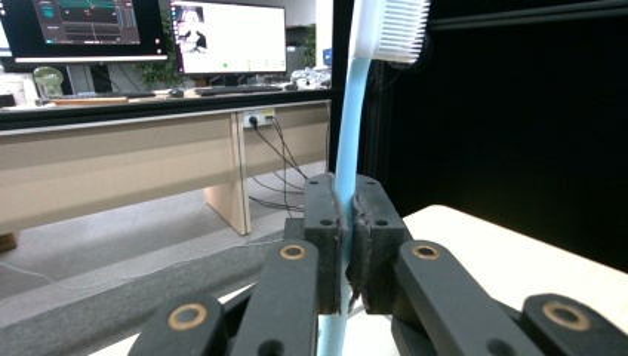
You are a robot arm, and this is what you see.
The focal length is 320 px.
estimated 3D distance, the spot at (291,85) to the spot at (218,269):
1.05 m
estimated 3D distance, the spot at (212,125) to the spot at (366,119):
0.71 m
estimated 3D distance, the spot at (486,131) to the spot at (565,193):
0.29 m
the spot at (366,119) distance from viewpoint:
1.41 m
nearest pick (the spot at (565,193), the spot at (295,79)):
the spot at (565,193)
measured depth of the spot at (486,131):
1.08 m
